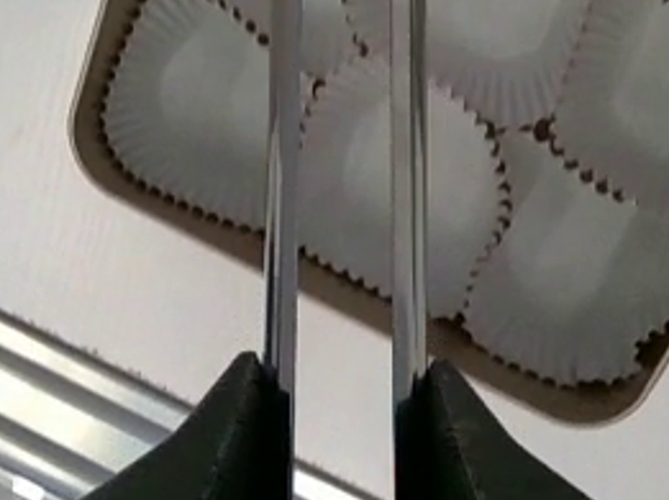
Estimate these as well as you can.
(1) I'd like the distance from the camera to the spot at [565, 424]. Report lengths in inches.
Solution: about 10.9 in
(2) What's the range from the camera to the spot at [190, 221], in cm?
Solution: about 30.9 cm
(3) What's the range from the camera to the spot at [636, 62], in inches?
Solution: about 10.9 in
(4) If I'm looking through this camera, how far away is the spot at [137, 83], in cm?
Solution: about 31.7 cm
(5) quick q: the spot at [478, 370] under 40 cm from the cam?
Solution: yes
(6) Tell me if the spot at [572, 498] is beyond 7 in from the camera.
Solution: no
